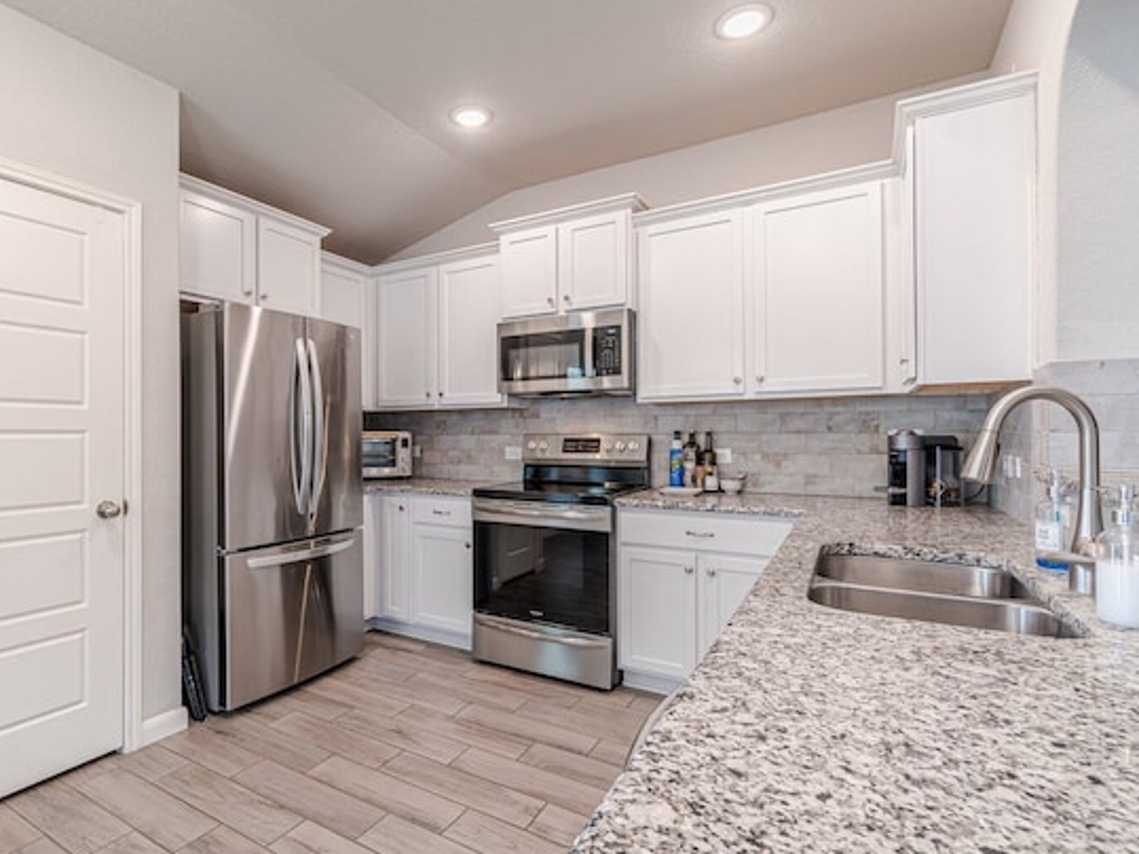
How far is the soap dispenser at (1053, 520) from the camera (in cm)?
141.7
